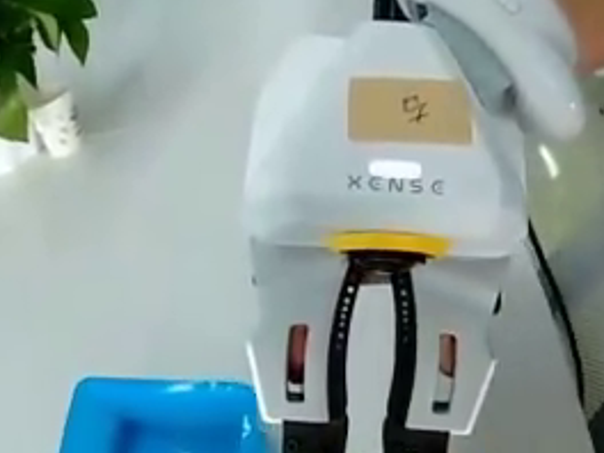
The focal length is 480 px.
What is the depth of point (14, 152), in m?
0.515
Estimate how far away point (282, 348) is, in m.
0.158
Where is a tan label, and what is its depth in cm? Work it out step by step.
Position in the image: (406, 110)
Edges: (348, 108), (469, 113)
Span in the image = √((469 - 348)² + (113 - 108)²) = 121 px
Actual span ≈ 2.5 cm
Depth = focal length · actual span / span in the image = 480 · 2.5 / 121 = 9.9 cm
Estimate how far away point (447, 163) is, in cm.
9.5
